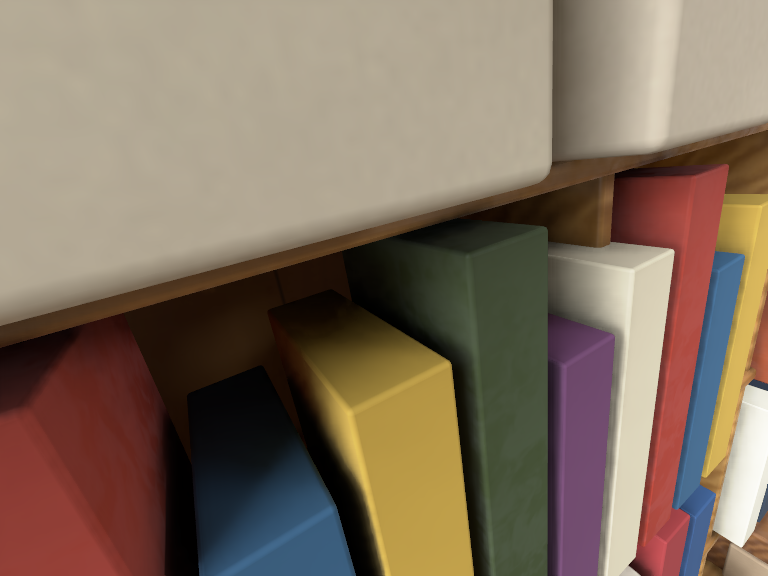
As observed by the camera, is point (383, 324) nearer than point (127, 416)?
No

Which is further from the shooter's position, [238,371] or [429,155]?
[238,371]

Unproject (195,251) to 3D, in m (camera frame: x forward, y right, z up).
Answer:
(0.106, -0.056, 0.011)

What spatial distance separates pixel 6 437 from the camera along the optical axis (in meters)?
0.133

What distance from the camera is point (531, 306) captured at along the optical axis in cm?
27.2

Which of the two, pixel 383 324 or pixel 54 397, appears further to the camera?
pixel 383 324

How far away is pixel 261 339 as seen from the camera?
2.484ft

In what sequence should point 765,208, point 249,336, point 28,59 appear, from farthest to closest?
point 249,336 → point 765,208 → point 28,59

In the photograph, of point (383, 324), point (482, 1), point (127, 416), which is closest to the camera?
point (482, 1)

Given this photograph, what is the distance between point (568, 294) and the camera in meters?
0.405

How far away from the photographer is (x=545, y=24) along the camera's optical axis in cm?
15.2

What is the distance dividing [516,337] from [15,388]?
0.282m

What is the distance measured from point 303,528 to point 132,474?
10.7 centimetres

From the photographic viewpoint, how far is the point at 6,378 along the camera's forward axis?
0.525 ft

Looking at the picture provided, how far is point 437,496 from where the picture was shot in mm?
267

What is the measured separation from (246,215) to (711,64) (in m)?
0.301

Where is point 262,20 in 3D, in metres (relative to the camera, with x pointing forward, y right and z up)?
(0.101, -0.034, 0.076)

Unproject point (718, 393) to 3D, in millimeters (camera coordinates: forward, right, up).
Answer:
(571, 535, -169)

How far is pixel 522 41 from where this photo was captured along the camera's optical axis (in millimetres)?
148

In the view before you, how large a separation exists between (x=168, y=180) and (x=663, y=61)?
0.267 metres

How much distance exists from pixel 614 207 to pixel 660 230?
2.20 inches

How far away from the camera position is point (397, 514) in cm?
25.0

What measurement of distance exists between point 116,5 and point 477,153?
4.80 inches
